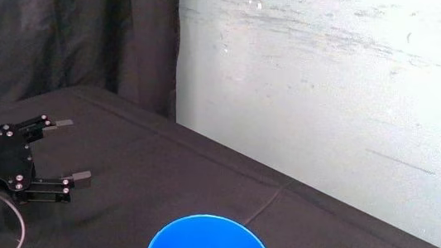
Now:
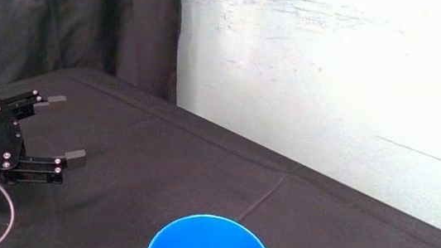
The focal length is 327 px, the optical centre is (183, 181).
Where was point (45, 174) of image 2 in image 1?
[54, 194]
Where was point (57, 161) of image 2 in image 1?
[65, 182]
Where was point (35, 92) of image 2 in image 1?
[43, 117]
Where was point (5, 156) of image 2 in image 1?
[18, 178]
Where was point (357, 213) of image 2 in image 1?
[346, 226]
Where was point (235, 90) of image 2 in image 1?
[232, 105]
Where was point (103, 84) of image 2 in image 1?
[105, 101]
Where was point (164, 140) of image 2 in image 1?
[164, 157]
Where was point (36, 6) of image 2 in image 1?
[42, 29]
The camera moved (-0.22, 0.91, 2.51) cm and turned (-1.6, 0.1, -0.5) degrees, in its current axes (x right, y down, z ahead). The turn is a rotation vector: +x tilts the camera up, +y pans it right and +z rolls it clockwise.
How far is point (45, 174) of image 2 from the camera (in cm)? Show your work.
In image 1: (54, 194)
Lens distortion: small
Without the rotation = (54, 194) rotated by (1.6, -0.1, 0.5) degrees = (53, 184)
Disparity in y = 184 - 174 = 10 px
Pixels from centre = 184 - 181 = 3 px
Depth = (focal length × move down - pixels from centre × move ahead) / disparity = (327 × 0.91 - 3 × 2.51) / 10 = (297.57 - 7.53) / 10 = 290.04 / 10 = 29.0 cm
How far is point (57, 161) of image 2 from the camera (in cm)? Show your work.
In image 1: (65, 182)
Lens distortion: small
Without the rotation = (65, 182) rotated by (1.6, -0.1, 0.5) degrees = (64, 172)
Disparity in y = 172 - 161 = 11 px
Pixels from centre = 172 - 181 = -9 px
Depth = (focal length × move down - pixels from centre × move ahead) / disparity = (327 × 0.91 - (-9) × 2.51) / 11 = (297.57 - (-22.59)) / 11 = 320.16 / 11 = 29.1 cm
